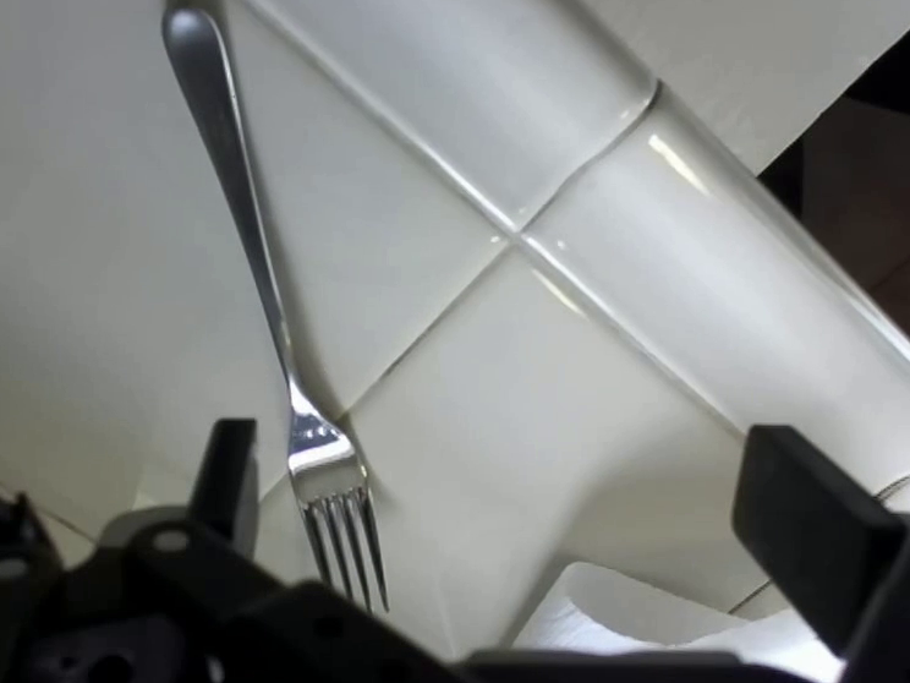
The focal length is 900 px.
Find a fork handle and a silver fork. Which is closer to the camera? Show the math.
Fork handle: at (195, 43), depth ≈ 21.7 cm
Silver fork: at (325, 465), depth ≈ 26.8 cm
Depths: 21.7 < 26.8
Answer: fork handle
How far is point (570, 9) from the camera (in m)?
0.221
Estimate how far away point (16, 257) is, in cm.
24.0
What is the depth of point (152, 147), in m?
0.230
